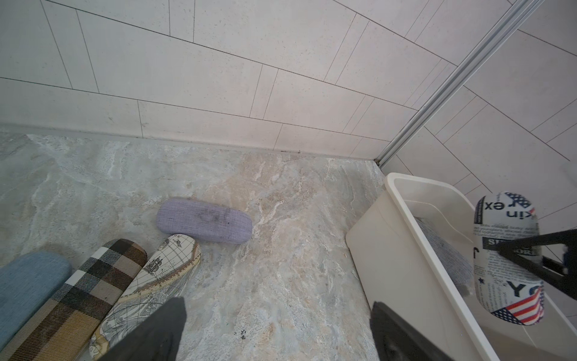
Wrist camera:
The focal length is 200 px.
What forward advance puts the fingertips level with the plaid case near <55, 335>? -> 5.8cm
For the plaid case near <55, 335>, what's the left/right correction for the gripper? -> left 23.1cm
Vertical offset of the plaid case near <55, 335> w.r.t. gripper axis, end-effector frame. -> down 12.9cm
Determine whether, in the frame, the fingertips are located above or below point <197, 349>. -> above
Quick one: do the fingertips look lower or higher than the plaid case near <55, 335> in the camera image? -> higher
